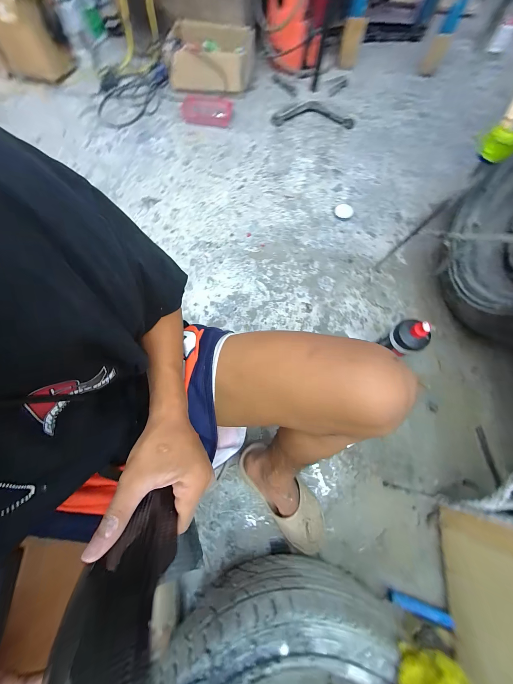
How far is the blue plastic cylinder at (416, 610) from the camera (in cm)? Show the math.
Edge pixels: (386, 594), (454, 623)
Real size ≈ 17.9 cm
Size in the image = √((454 − 386)² + (623 − 594)²) = 74 px
Focal length ≈ 240 px
Depth = focal length × real size ÷ size in the image = 240 × 17.9 ÷ 74 = 58.1 cm
